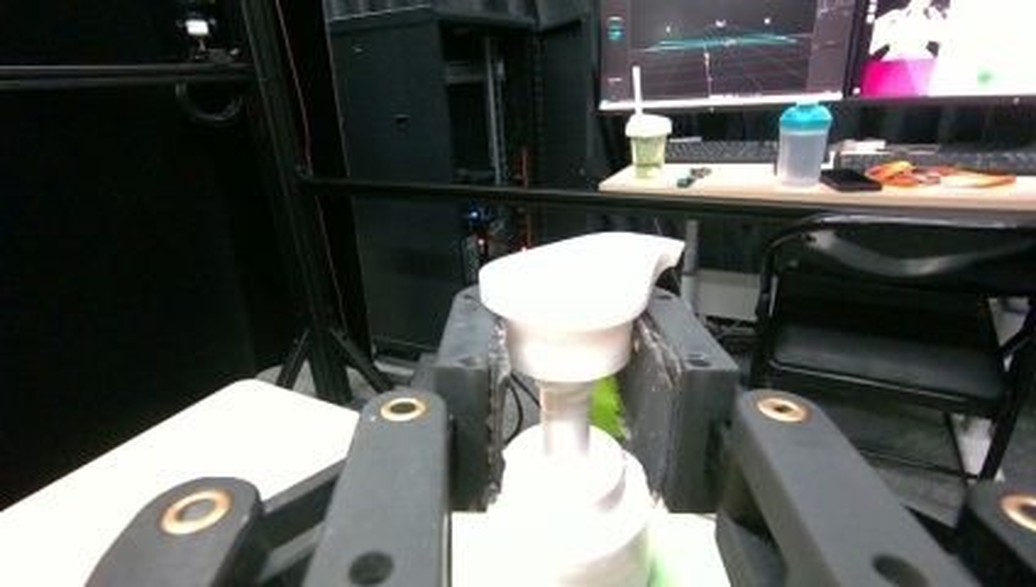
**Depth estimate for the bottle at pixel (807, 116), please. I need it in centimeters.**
About 97.3 centimeters

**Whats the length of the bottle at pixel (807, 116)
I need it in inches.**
About 6.1 inches

